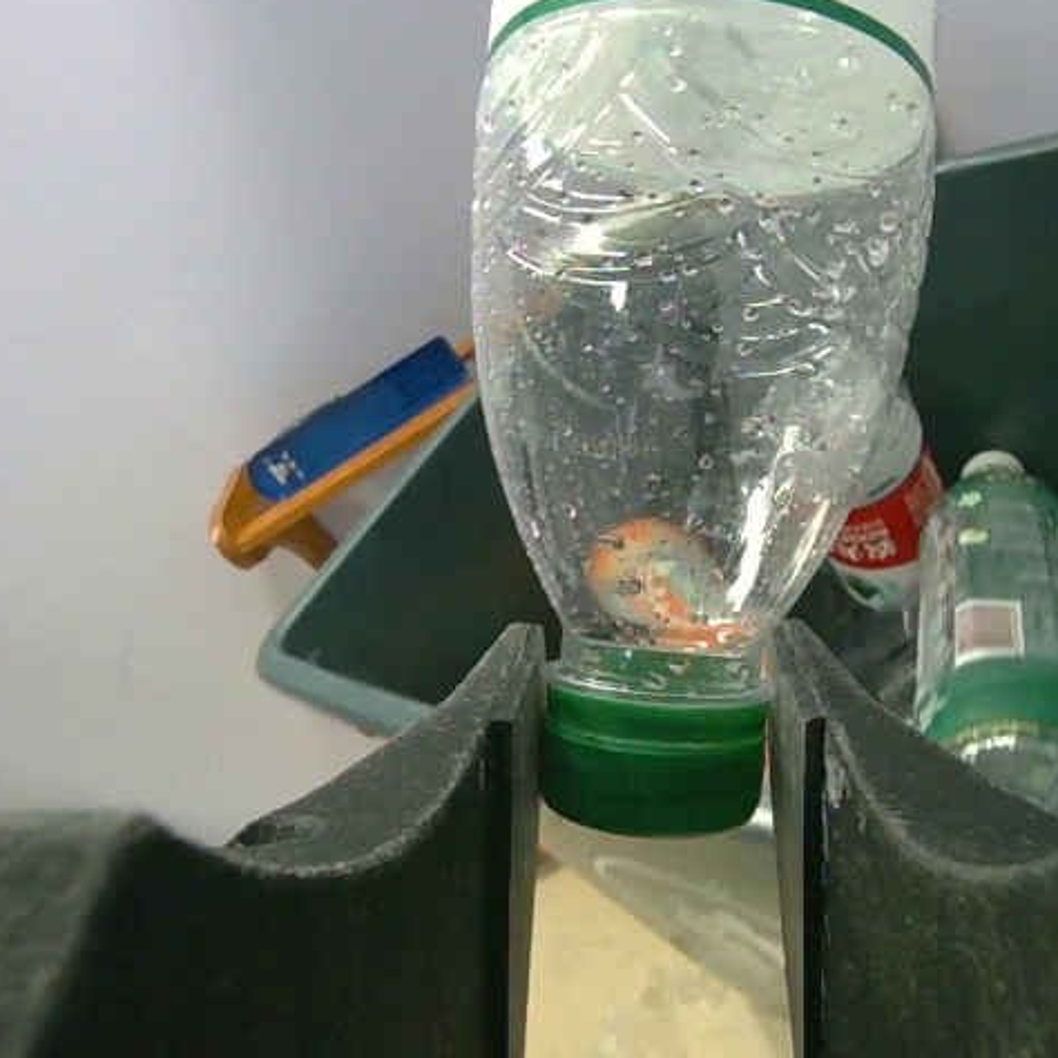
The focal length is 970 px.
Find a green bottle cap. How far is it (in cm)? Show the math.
Pixel: (655, 733)
Edges: (646, 836), (660, 649)
Apparent size = sqrt((660 - 646)^2 + (836 - 649)^2) = 188 px
True size: about 2.3 cm
Depth = focal length * true size / apparent size = 970 * 2.3 / 188 = 11.9 cm
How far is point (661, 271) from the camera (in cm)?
10.7
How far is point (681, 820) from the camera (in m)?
0.12
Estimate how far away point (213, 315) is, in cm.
62.4
